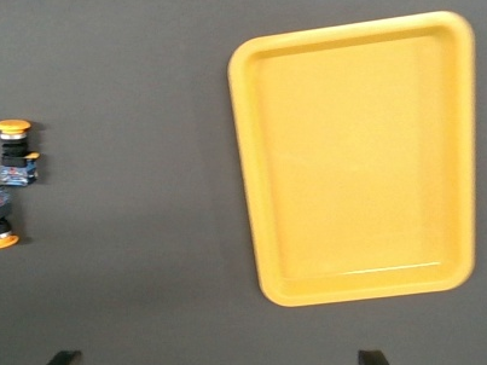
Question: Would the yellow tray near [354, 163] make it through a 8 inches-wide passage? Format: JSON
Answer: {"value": false}

